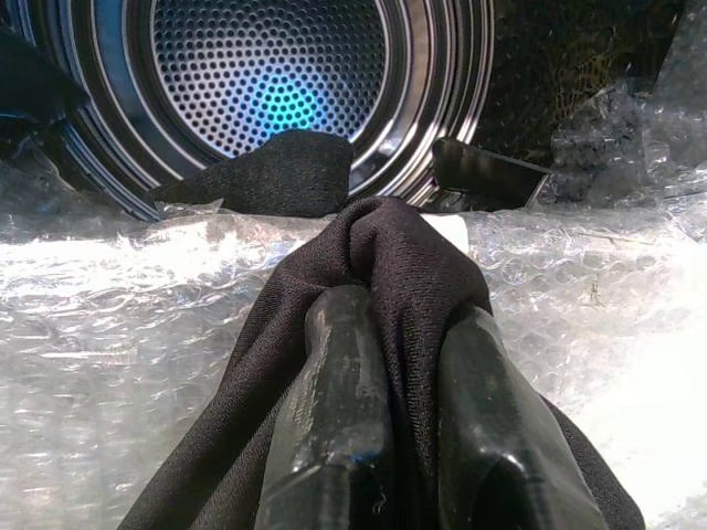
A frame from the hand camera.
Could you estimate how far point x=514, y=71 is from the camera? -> 58.3 cm.
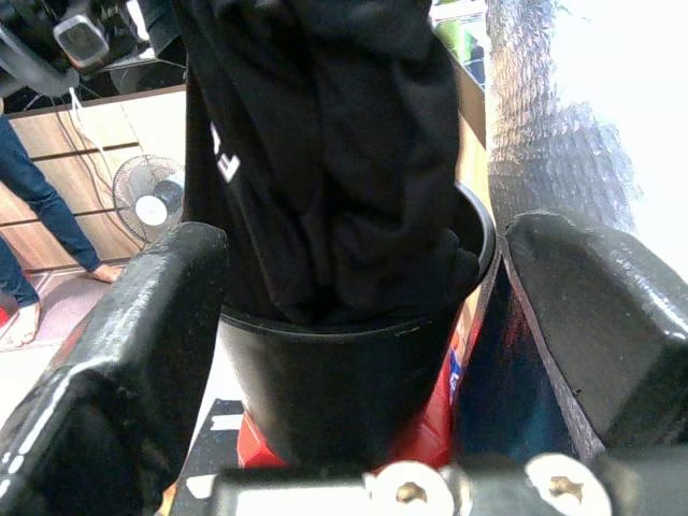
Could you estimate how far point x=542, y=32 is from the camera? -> 18.1 cm.
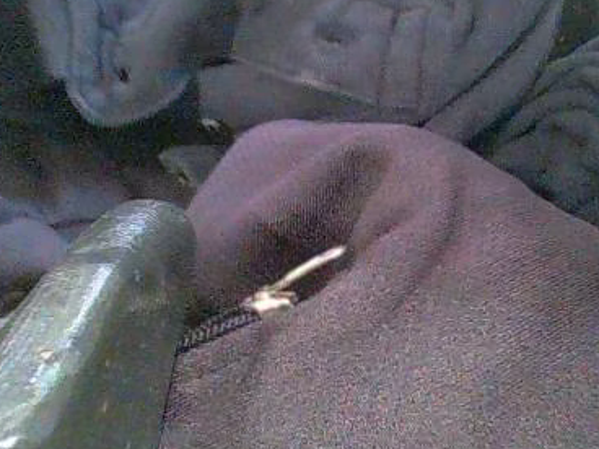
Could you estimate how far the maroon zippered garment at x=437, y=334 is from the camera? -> 9.0 cm.
